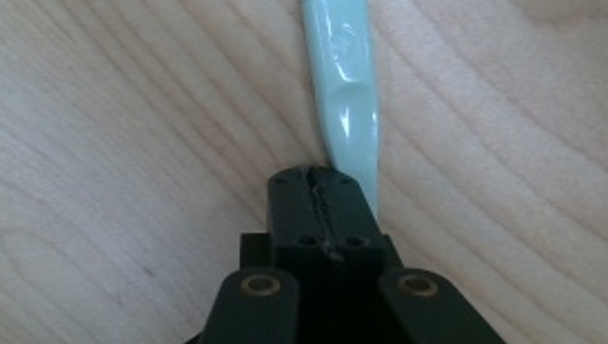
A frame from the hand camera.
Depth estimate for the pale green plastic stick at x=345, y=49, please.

Somewhere near 9.8 cm.

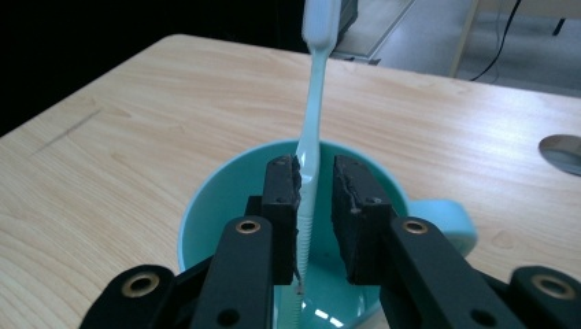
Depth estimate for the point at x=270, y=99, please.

Somewhere near 34.0 cm.

